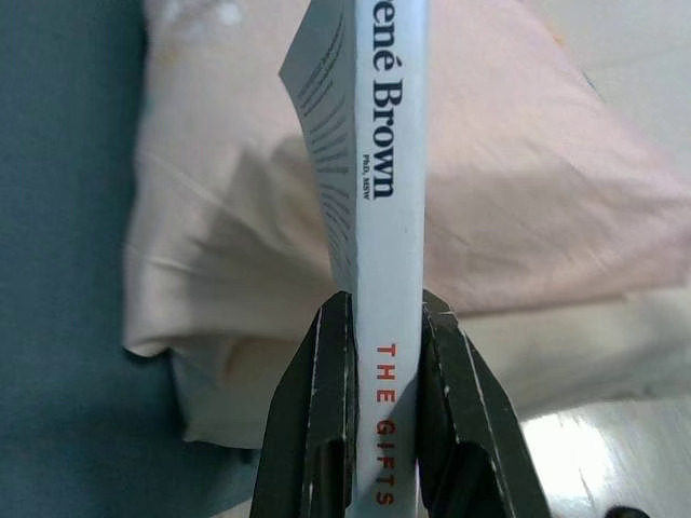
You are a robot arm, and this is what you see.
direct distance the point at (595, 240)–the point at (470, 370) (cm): 25.2
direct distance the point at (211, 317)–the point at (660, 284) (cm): 31.0
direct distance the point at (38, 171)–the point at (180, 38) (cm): 15.1
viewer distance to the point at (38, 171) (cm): 32.4
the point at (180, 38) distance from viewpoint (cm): 36.1
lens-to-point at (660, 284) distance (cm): 30.6
